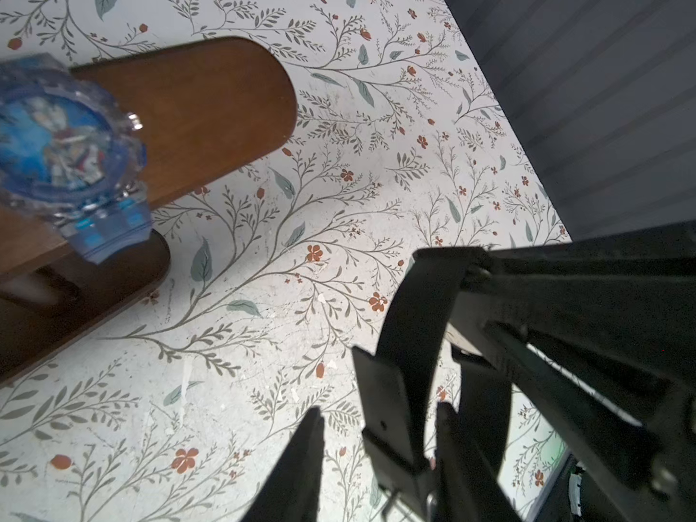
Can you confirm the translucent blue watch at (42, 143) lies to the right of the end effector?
No.
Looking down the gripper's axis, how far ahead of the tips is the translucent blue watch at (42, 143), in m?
0.023m.
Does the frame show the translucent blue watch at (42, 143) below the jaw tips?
No.
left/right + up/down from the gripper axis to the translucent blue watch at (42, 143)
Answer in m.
0.086m to the left; 0.071m up.
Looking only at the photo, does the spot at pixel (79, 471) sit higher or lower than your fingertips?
Lower.
